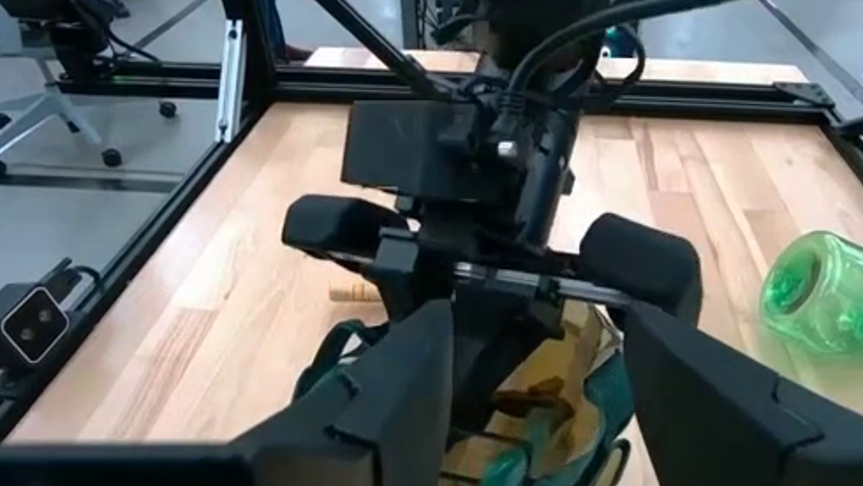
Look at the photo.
1. Which way is the spray bottle from the gripper, left or right?
1. left
2. right
2
2. Moving forward 12 cm along where it's aimed, does the hand stay short of the spray bottle?
1. No
2. Yes
2
